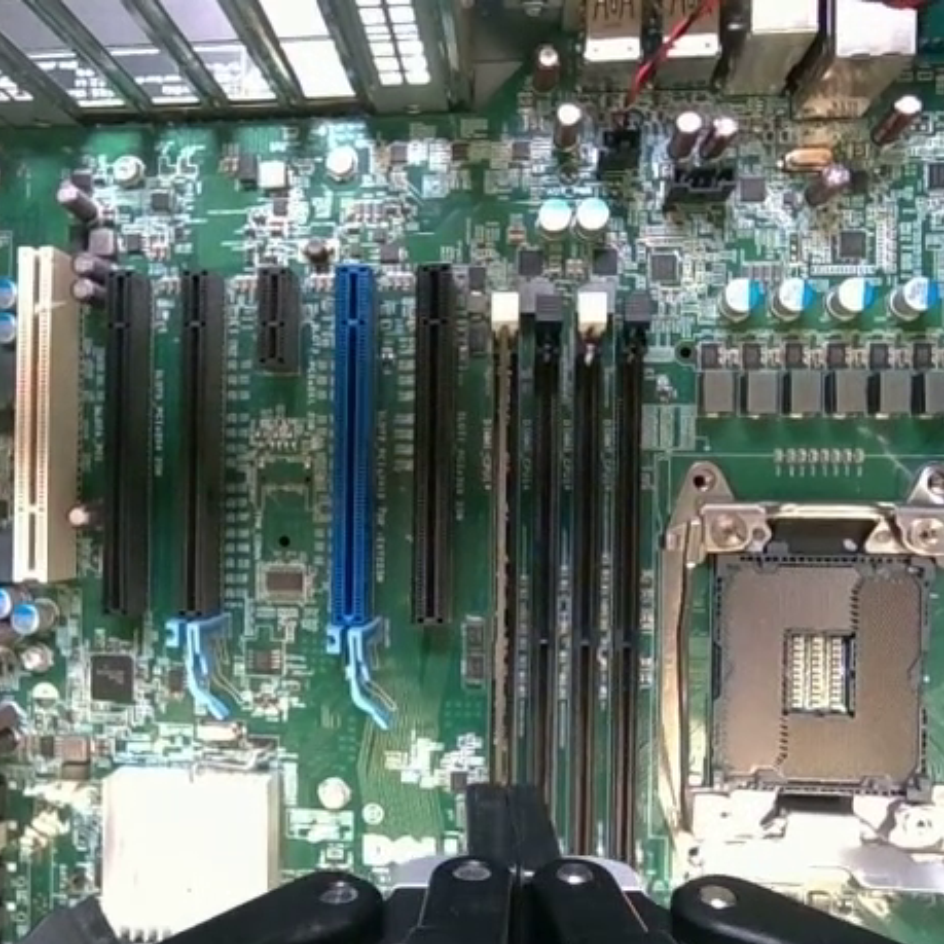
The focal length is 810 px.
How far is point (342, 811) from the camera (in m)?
0.212
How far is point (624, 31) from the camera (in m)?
0.190
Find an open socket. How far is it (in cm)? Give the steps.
Position in the image: (823, 667)
Edge pixels: (820, 504), (820, 879)
Span in pixels = 879 - 504 = 375 px
Actual span ≈ 9.0 cm
Depth = focal length × actual span / span in pixels = 810 × 9.0 / 375 = 19.4 cm
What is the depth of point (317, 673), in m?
0.213
